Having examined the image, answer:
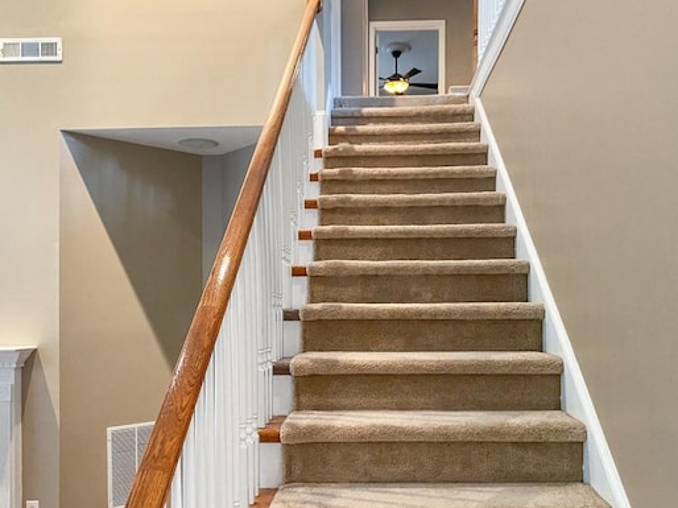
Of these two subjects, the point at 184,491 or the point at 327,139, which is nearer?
the point at 184,491

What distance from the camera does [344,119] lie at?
152 inches

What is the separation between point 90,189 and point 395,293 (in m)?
2.44

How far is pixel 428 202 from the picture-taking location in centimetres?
276

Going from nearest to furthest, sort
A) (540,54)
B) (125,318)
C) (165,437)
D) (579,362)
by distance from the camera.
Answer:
1. (165,437)
2. (579,362)
3. (540,54)
4. (125,318)

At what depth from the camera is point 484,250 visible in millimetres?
2537

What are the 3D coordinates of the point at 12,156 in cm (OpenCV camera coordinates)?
(-201, -60, 372)

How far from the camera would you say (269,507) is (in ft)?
4.99

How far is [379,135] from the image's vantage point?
365 centimetres

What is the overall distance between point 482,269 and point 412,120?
179 centimetres

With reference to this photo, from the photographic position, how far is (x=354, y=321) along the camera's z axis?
216 cm

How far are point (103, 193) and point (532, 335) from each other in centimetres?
300

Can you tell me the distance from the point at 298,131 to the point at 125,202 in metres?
1.88

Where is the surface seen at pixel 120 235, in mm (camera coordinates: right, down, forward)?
(-1476, -122, 4036)

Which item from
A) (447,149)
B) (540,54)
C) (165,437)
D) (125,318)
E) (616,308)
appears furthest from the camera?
(125,318)

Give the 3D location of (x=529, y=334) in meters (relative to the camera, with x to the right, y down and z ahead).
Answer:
(0.71, 0.30, 2.11)

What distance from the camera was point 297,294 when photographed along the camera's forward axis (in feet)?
7.71

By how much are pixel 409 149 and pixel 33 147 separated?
2.32m

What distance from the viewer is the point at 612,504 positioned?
1.46 meters

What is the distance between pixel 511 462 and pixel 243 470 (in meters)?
0.78

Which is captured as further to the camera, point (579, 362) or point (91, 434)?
point (91, 434)

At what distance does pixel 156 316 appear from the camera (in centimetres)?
418
